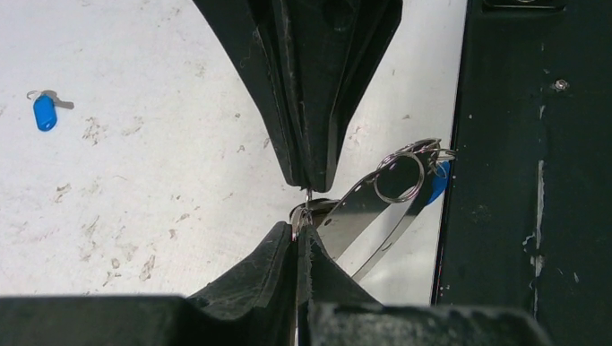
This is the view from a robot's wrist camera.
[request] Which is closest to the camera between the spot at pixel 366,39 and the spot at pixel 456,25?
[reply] The spot at pixel 366,39 is the nearer one.
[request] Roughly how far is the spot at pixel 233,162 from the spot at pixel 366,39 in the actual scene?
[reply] About 24.0 cm apart.
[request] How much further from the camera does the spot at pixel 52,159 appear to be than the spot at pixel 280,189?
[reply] By about 6.8 cm.
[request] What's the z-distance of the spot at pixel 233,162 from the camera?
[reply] The depth is 35.0 cm.
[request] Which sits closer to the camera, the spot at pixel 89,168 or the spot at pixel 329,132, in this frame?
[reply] The spot at pixel 329,132 is closer.
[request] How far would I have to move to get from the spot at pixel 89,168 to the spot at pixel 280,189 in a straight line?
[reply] Around 19.9 cm, point to point.
